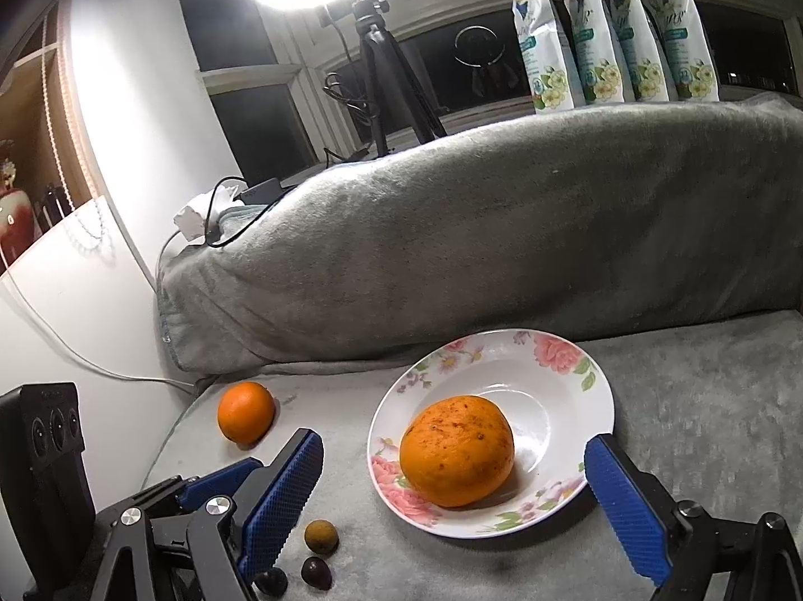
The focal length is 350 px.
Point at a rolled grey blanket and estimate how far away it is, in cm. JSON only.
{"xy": [506, 233], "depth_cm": 24.9}
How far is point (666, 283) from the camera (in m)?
0.246
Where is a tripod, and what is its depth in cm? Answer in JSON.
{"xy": [388, 70], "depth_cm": 27.7}
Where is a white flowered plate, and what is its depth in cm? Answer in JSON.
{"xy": [562, 379], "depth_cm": 25.0}
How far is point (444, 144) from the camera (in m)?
0.231
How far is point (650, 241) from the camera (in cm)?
23.0
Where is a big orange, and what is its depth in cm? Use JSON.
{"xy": [456, 450], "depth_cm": 18.6}
